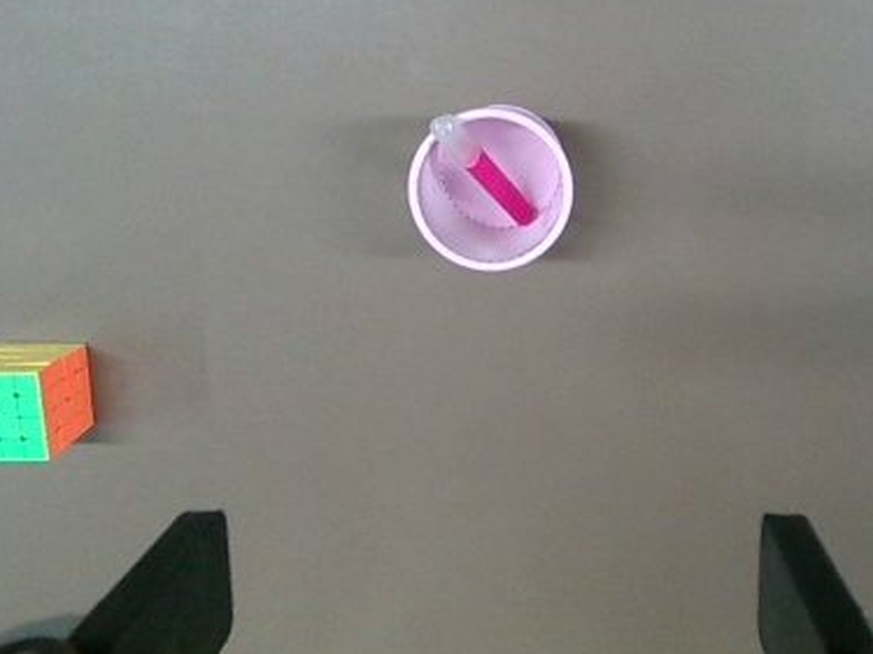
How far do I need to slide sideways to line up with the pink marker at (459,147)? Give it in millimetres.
39 millimetres left, roughly.
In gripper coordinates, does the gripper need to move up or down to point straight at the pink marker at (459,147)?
Move the gripper up.
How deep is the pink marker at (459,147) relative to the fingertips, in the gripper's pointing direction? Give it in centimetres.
Approximately 32.9 centimetres.
